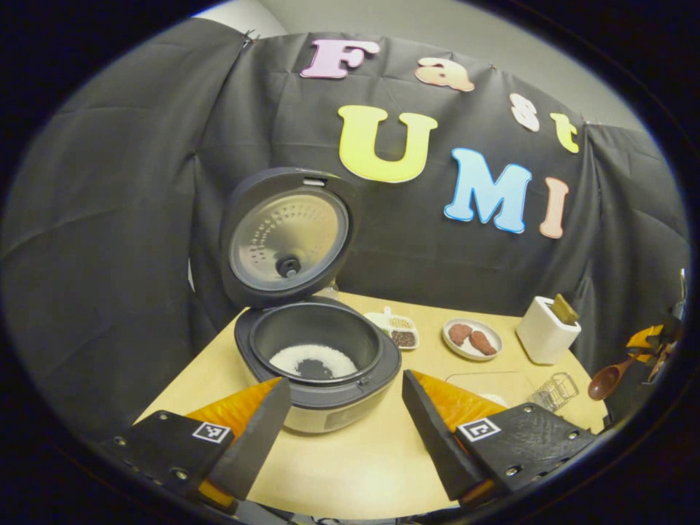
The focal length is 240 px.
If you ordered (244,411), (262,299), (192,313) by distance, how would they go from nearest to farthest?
(244,411)
(262,299)
(192,313)

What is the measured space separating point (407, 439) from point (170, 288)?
916 mm

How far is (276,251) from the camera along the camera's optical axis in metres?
0.392

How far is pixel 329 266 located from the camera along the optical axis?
481mm

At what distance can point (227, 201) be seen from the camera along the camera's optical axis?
291mm

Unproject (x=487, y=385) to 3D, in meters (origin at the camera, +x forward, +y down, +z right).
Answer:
(0.452, 0.361, 0.364)

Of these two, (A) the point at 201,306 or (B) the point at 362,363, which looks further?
(A) the point at 201,306

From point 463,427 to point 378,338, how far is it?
0.324m

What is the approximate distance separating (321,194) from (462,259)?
0.708 meters

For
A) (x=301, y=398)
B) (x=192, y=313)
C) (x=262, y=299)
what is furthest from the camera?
(x=192, y=313)

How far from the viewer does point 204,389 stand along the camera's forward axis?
1.147 ft

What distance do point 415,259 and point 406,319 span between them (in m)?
0.262

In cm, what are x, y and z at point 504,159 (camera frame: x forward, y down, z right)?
(69.9, -47.9, 62.4)

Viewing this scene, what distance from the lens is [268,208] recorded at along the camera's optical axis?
1.067 ft

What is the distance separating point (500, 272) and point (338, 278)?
0.697 meters

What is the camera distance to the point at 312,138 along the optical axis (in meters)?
0.720

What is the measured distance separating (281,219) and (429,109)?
776mm

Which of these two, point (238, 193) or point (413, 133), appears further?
point (413, 133)

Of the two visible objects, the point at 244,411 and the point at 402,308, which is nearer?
the point at 244,411

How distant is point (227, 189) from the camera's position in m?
0.761

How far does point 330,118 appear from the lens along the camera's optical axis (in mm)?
695

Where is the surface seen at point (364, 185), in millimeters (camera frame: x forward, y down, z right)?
(771, -305, 52)

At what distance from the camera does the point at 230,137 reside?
0.691m
